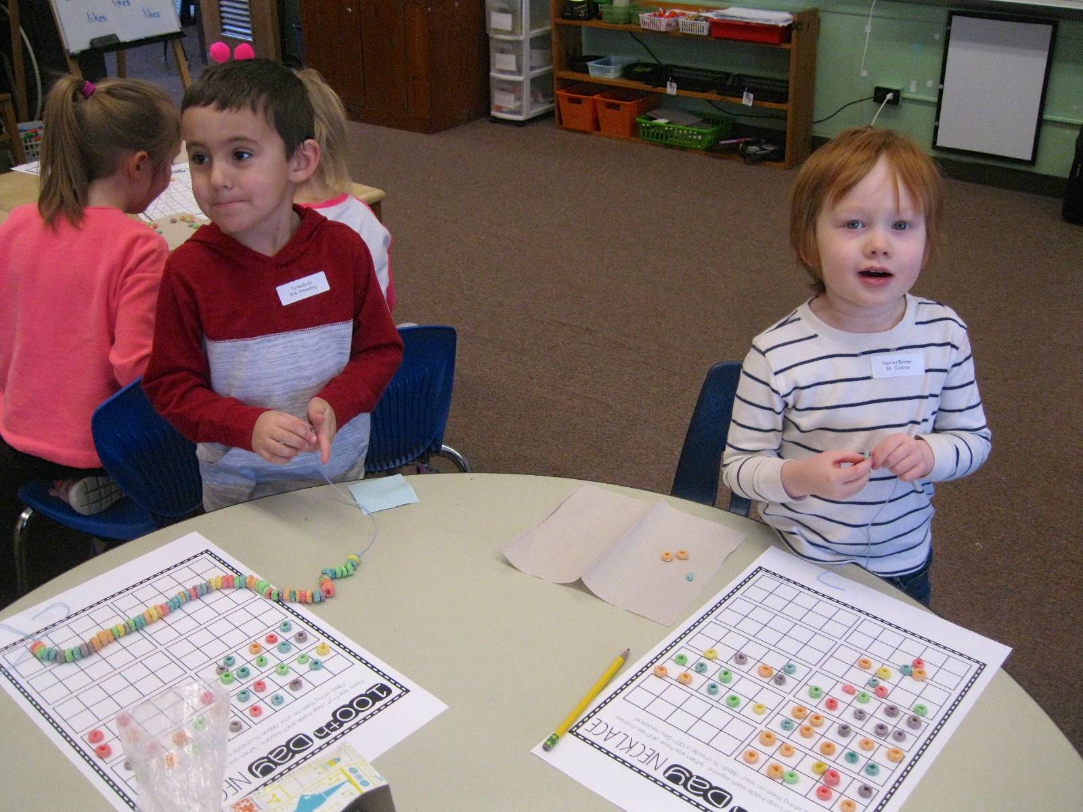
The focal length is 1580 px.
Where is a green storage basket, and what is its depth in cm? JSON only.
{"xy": [686, 132], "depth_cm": 493.1}
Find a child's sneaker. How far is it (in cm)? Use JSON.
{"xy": [88, 494], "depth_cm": 256.9}
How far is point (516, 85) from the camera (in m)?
5.241
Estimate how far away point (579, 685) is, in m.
2.032
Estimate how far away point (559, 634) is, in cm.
208.3
